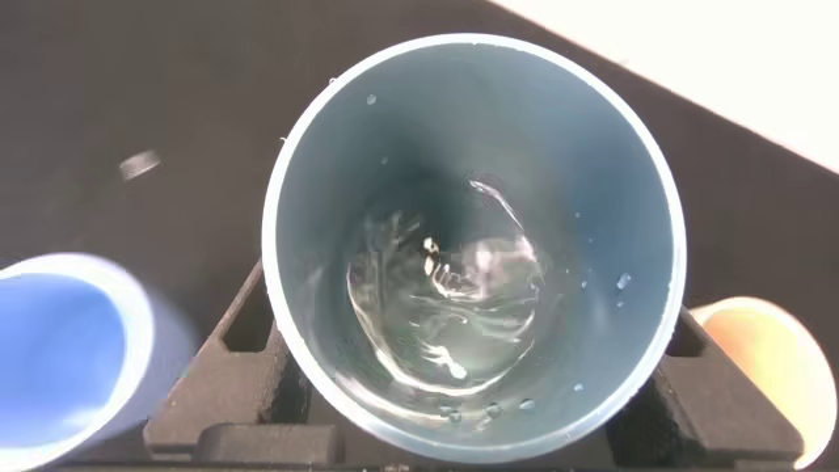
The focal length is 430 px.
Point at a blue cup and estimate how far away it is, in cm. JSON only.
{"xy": [97, 341], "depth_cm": 23.5}
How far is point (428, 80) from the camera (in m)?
0.085
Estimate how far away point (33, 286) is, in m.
0.182
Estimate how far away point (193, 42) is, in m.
0.340
